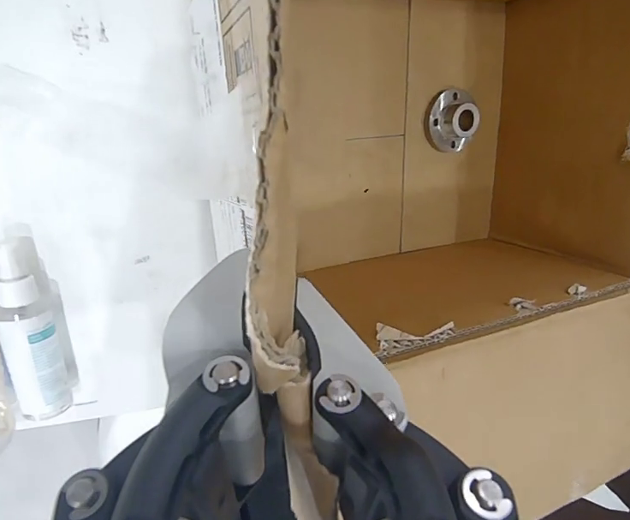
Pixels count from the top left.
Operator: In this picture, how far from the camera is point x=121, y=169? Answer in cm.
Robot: Estimated at 31.1 cm.
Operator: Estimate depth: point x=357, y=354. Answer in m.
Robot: It's about 0.108 m away.
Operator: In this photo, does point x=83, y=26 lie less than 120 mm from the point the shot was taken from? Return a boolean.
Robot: false
